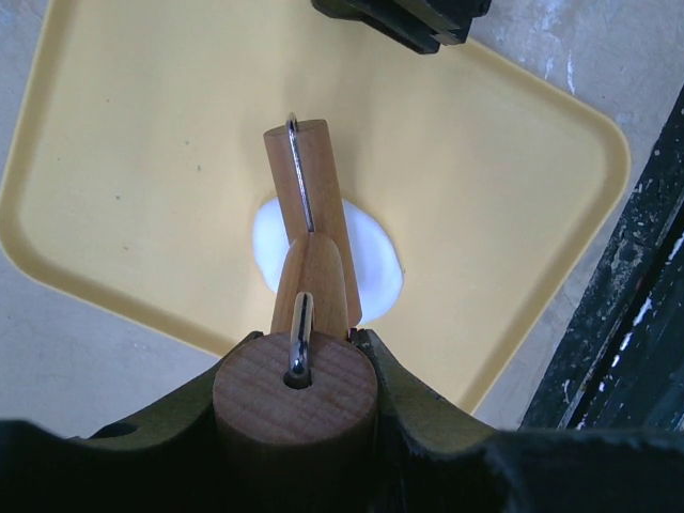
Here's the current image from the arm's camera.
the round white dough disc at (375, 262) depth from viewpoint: 26.6 centimetres
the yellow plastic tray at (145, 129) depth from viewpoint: 24.8 centimetres
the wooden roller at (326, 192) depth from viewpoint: 20.3 centimetres
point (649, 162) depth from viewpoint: 26.1 centimetres
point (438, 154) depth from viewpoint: 25.6 centimetres
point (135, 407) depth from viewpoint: 30.5 centimetres
